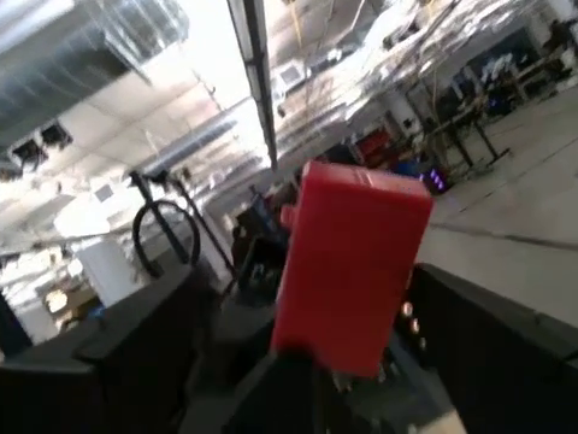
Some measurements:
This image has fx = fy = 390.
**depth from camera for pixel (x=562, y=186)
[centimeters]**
~374.6 cm

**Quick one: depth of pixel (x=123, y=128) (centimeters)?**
~414.4 cm

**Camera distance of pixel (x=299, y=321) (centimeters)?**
~11.5 cm

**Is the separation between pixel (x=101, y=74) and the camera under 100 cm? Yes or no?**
No

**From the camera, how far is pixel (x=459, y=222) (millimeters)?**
~4485 mm

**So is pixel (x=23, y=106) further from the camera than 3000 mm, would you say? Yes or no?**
No

